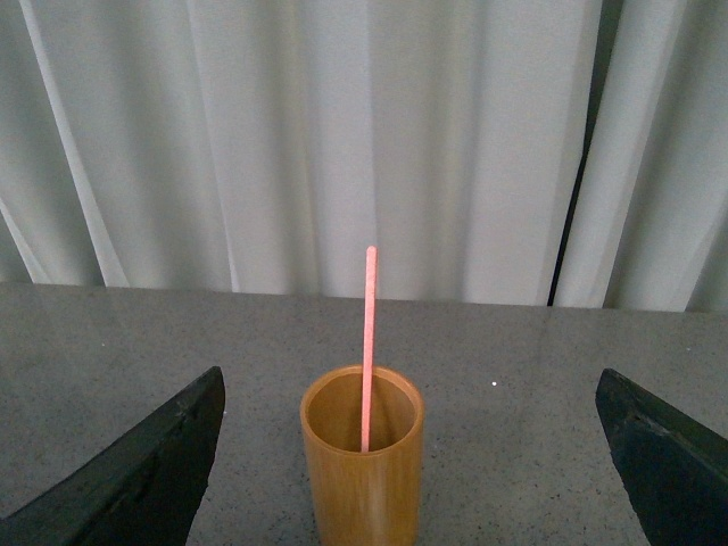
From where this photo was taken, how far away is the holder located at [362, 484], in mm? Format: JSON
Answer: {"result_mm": 273}
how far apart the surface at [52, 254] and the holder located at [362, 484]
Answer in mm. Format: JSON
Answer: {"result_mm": 650}
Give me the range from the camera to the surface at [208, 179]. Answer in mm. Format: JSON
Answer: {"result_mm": 607}
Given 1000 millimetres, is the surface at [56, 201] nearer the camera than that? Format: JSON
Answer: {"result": true}
